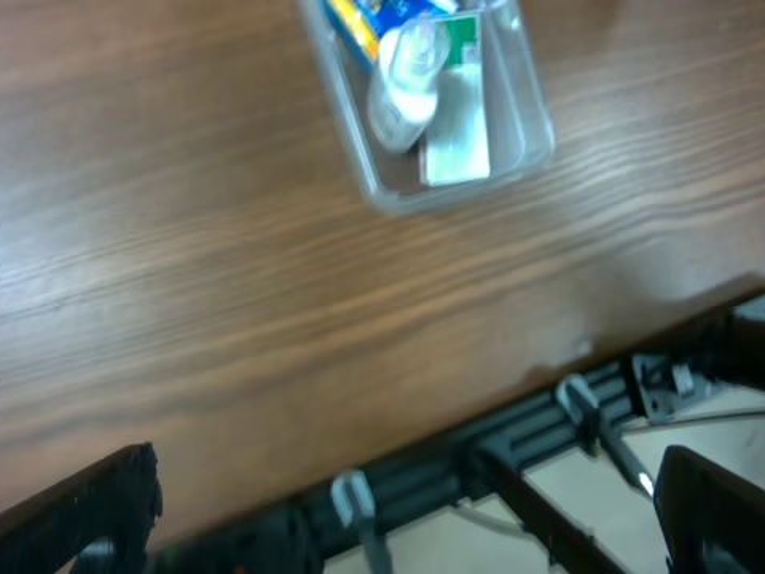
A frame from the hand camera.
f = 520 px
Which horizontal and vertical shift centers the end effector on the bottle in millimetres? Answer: 3 right and 67 up
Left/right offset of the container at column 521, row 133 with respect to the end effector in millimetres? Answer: 95 right
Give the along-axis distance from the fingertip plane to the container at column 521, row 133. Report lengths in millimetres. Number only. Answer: 387
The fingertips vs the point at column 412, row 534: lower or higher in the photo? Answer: higher
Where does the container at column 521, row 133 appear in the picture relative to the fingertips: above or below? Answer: above
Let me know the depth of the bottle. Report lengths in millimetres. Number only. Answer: 293
